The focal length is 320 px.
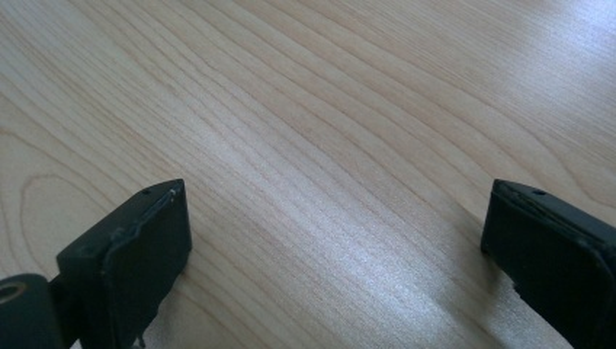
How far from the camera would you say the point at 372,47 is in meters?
0.138

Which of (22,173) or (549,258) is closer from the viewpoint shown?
(549,258)

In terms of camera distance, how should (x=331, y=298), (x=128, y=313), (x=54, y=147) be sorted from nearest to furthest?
1. (x=128, y=313)
2. (x=331, y=298)
3. (x=54, y=147)

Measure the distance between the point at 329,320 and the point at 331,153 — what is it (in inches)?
2.16

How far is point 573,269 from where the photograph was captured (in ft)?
0.198

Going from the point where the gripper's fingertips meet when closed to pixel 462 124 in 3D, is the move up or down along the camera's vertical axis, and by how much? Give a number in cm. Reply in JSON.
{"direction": "up", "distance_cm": 2.5}

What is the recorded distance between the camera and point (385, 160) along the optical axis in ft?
0.370

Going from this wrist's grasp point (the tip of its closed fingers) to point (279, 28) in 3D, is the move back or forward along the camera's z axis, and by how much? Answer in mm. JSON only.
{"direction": "forward", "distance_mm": 32}

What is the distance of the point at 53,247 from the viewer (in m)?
0.099

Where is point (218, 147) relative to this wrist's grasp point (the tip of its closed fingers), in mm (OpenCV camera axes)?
(-41, -16, 3)

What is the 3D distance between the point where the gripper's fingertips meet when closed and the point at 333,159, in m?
0.012

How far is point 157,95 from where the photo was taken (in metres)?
0.127

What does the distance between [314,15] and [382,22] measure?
3.2 centimetres

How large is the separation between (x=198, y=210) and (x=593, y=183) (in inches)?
5.32

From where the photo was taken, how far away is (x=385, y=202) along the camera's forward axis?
0.106m

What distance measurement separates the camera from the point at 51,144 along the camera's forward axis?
11.6 centimetres

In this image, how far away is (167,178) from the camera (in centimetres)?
11.0

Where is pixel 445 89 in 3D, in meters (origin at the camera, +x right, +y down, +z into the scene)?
(0.056, -0.034, 0.127)

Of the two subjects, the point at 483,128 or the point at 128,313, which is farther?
the point at 483,128

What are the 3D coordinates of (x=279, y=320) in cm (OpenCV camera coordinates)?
(-0.8, 4.2, 9.0)

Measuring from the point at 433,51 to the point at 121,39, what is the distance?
0.139 metres

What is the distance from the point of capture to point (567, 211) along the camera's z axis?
0.066 metres

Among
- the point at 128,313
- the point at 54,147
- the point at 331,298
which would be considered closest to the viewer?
the point at 128,313

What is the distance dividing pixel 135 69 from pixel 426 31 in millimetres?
129

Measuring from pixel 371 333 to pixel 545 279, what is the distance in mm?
45

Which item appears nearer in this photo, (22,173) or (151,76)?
(22,173)

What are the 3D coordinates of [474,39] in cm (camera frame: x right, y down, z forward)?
(7.5, -6.0, 14.0)
